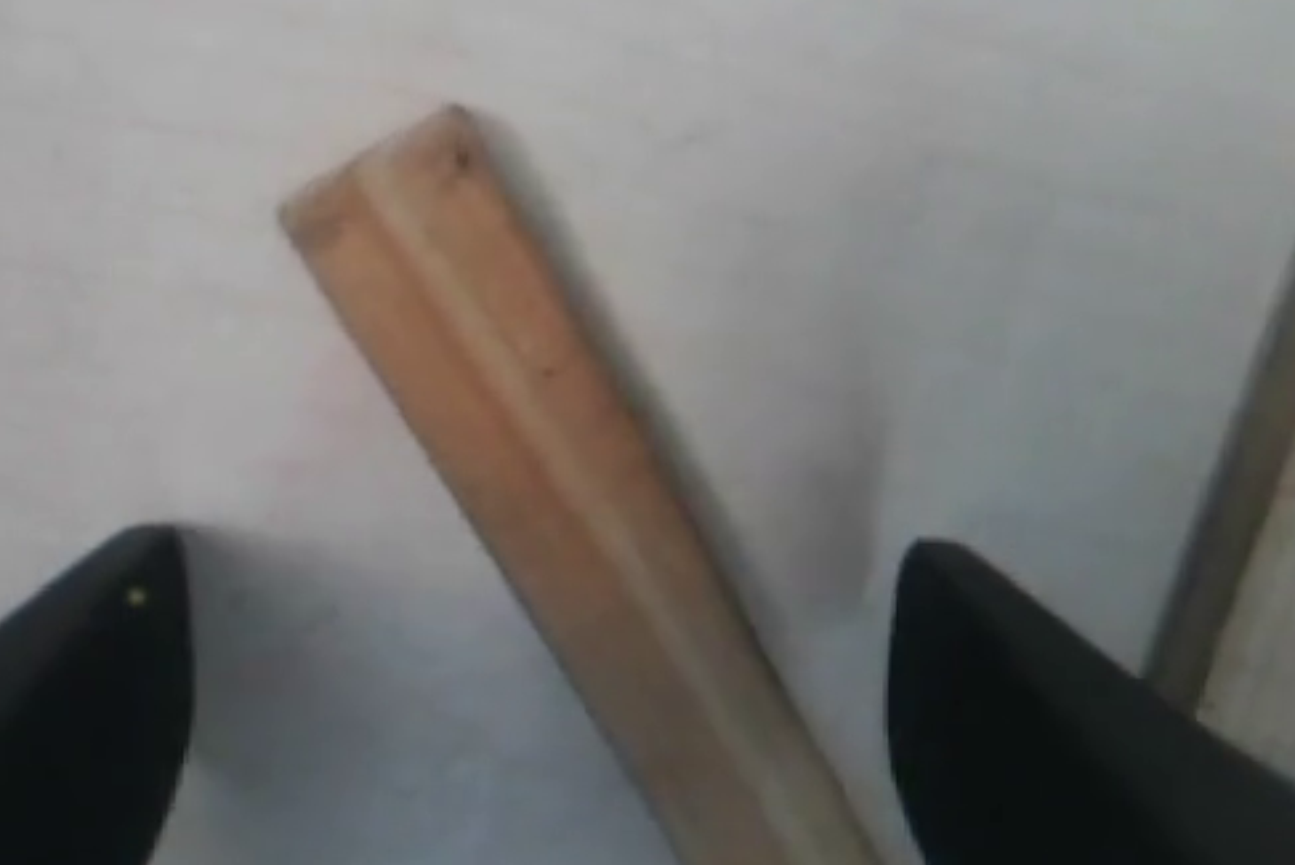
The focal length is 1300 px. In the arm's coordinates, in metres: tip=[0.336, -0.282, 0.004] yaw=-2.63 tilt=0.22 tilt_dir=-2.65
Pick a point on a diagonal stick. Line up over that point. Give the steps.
Diagonal stick: pixel (578, 528)
Going straight down, the gripper lands at: (536, 592)
Gap right in the image ≈ 0.004 m
Gap up in the image ≈ 0.007 m
Image right, in the arm's axes = (cos(yaw), sin(yaw)) = (cos(-2.63), sin(-2.63)) = (-0.872, -0.490)
Image up, in the arm's axes = (-sin(yaw), cos(yaw)) = (0.490, -0.872)
Move = gap right × image right + gap up × image up = 0.004 × (-0.872, -0.490) + 0.007 × (0.490, -0.872) = (0.000, -0.008) m
Goal = tip + move = (0.336, -0.282) + (0.000, -0.008) = (0.336, -0.290) m
Distance to move = √(0.000² + (-0.008)²) = 0.008 m
Lined up already (within 0.02 m)? 0.008 < 0.02, so yes
